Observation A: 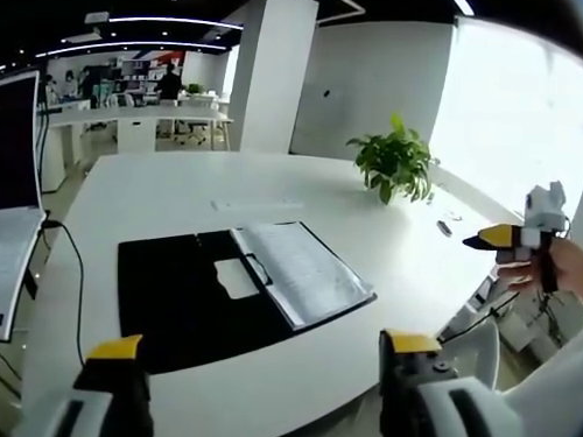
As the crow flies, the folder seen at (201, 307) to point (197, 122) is 4.2 meters.
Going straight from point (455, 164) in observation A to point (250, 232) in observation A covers 2.4 meters.
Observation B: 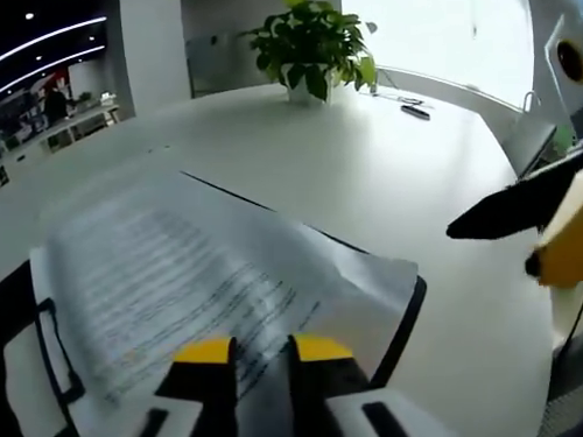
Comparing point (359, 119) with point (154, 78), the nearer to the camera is point (359, 119).
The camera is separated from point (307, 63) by 0.6 meters.
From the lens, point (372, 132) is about 0.5 meters away.
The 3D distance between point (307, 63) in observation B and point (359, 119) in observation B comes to 0.2 meters.
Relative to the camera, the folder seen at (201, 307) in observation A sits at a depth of 0.4 meters.
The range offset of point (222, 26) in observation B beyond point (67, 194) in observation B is 2.0 meters.
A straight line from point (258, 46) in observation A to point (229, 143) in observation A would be 1.4 meters long.
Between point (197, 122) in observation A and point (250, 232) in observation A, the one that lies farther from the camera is point (197, 122) in observation A.
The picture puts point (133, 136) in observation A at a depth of 1.9 meters.
